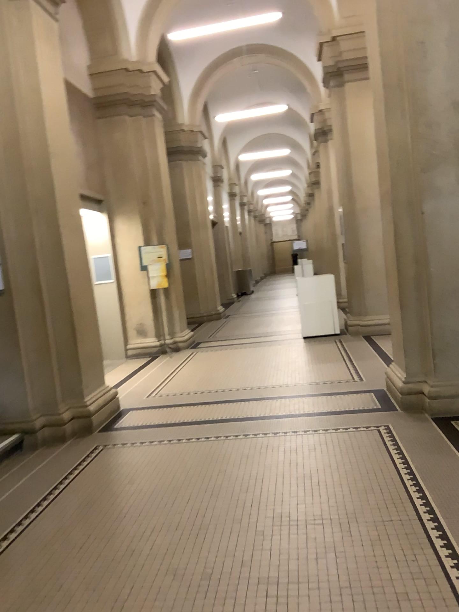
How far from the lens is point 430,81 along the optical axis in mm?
3977

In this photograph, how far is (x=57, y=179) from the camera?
15.2 ft

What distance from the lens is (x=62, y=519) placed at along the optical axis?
3080 mm

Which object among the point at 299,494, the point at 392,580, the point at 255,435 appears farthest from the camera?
the point at 255,435

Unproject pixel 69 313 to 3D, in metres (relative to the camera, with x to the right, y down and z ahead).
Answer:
(-1.50, 0.08, 4.78)

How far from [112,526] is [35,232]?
273 cm

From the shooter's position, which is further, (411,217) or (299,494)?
(411,217)

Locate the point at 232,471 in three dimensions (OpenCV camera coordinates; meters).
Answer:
(0.01, 1.13, 3.48)

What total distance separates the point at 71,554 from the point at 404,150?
3689mm

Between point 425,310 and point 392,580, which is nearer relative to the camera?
point 392,580

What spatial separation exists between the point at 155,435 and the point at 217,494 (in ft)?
4.46

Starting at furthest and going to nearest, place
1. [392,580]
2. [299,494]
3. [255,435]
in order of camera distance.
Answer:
1. [255,435]
2. [299,494]
3. [392,580]

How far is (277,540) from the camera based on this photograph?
2.57m

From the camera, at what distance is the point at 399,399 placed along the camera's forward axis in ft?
14.3

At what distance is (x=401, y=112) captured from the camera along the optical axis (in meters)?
4.15

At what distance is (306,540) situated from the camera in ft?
8.34

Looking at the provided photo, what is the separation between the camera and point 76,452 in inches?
165

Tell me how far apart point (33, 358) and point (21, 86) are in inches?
94.8

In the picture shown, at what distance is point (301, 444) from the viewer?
3807 mm

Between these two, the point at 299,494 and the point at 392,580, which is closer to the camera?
the point at 392,580

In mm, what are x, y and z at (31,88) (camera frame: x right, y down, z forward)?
(-1768, -1913, 4559)

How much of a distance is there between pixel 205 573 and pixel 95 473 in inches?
62.0

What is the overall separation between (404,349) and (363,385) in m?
0.71
